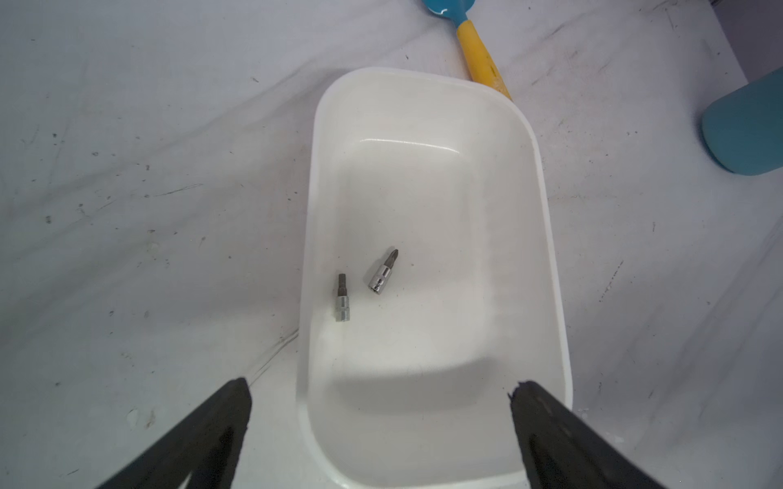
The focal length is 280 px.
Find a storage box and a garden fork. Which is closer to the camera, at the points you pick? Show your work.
Storage box: pixel (520, 255), depth ≈ 21.3 cm
Garden fork: pixel (484, 54), depth ≈ 27.6 cm
Comparison: 21.3 < 27.6
Answer: storage box
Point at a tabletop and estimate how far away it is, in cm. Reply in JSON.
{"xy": [147, 212], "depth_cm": 20.7}
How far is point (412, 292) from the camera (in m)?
0.228
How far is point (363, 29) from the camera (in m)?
0.282
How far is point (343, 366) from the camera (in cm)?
20.5
